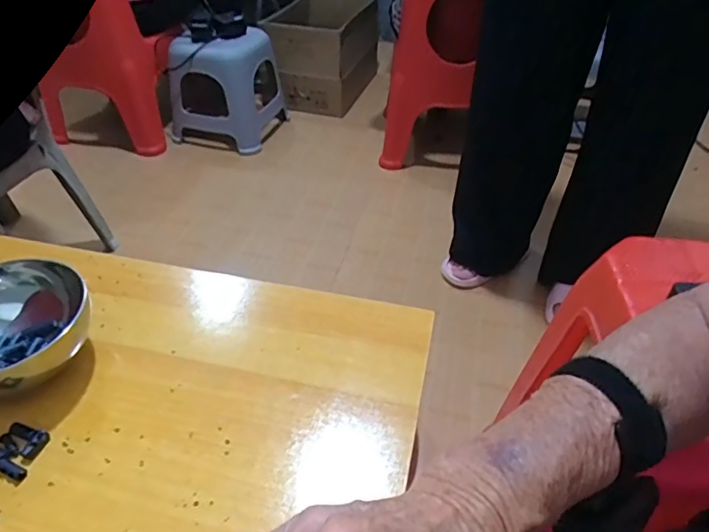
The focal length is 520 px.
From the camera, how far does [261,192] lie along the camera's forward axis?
1473 millimetres

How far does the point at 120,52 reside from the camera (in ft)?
4.50

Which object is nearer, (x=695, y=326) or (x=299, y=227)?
(x=695, y=326)

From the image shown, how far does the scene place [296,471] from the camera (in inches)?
12.98

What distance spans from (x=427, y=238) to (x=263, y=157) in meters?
0.58

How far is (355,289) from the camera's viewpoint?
121.1 cm

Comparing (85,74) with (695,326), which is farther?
(85,74)

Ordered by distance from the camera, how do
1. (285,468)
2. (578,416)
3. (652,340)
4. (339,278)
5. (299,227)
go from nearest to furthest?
(578,416) < (652,340) < (285,468) < (339,278) < (299,227)

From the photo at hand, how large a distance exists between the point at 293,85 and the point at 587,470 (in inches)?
64.32

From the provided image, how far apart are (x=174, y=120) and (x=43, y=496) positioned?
1466 millimetres

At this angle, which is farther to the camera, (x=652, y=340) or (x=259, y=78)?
(x=259, y=78)

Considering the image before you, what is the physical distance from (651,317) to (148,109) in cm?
150.6

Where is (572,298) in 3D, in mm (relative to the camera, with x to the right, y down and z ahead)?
(253, 38, 599)

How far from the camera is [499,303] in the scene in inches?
45.00

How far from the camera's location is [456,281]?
3.896ft

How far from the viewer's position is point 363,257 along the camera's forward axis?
130.8 centimetres

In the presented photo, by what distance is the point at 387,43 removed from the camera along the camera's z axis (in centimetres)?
195.0

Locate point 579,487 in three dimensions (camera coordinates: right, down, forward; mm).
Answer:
(111, 109, 255)

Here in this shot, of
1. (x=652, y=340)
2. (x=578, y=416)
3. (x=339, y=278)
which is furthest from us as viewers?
(x=339, y=278)

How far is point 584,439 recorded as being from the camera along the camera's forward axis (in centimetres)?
26.3

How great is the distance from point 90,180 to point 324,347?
1252mm

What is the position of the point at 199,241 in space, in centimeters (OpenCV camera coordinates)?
(-39.1, -6.2, 130.8)

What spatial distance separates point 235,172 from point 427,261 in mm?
635
